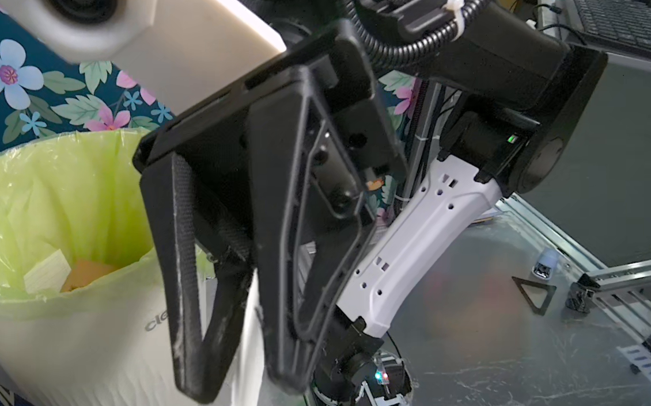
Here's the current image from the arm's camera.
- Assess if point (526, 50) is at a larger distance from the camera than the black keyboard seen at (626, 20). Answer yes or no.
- No.
